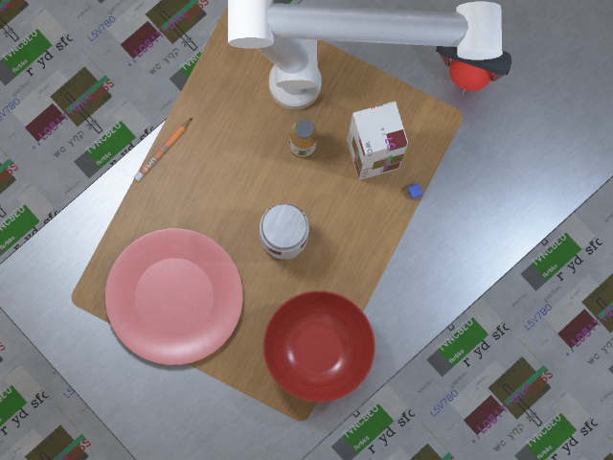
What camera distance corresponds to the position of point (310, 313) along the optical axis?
3.422 metres

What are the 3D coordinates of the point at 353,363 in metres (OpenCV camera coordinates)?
(0.078, 0.220, 3.407)

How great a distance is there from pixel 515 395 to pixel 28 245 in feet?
3.682

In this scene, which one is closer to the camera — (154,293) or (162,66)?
(154,293)

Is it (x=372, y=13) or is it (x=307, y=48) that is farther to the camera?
(x=307, y=48)

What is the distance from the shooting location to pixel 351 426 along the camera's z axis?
4.064 metres

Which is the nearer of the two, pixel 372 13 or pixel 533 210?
pixel 372 13

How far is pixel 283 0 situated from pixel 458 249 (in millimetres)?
940

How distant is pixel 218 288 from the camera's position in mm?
3432

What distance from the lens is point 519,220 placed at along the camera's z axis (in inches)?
136.57

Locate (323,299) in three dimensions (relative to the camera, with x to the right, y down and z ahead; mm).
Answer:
(28, 114, 3401)

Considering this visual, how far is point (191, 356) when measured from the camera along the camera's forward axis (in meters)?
3.408

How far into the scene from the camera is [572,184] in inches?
137.03

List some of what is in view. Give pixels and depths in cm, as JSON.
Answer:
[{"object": "marker", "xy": [161, 150], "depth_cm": 346.3}, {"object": "bottle", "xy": [303, 139], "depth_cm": 336.1}]

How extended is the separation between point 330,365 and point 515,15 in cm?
67.6

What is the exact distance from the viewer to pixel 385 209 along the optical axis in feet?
11.375

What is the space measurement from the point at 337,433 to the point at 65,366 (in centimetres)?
81.1

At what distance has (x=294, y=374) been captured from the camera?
340.8 centimetres
